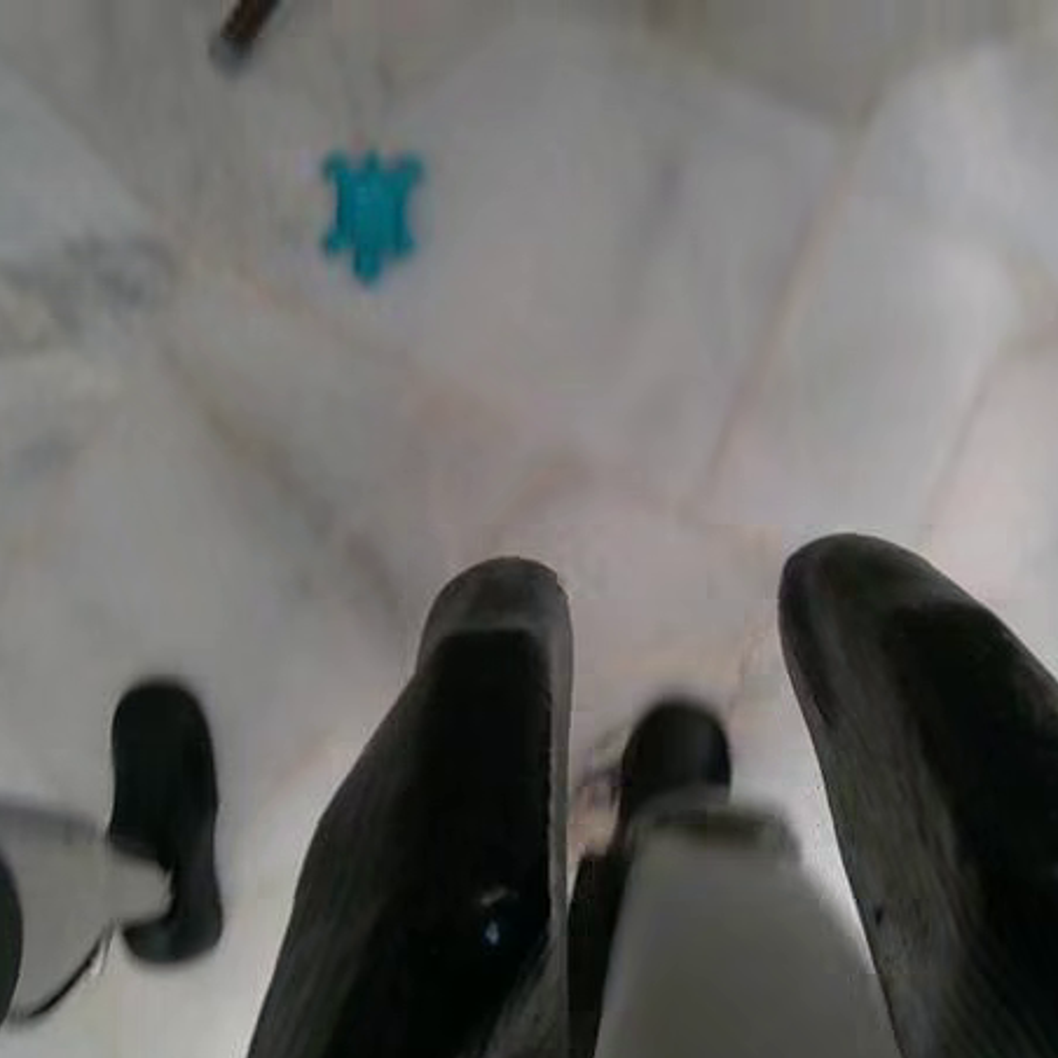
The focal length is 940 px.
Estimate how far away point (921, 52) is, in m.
0.645
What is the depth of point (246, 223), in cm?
67.7
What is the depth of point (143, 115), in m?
0.689
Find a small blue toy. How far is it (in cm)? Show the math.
Pixel: (373, 186)
Edge pixels: (370, 284), (373, 153)
Span in the image = √((373 − 370)² + (284 − 153)²) = 131 px
Actual span ≈ 9.3 cm
Distance from the camera = focal length × actual span ÷ span in the image = 940 × 9.3 ÷ 131 = 66.7 cm
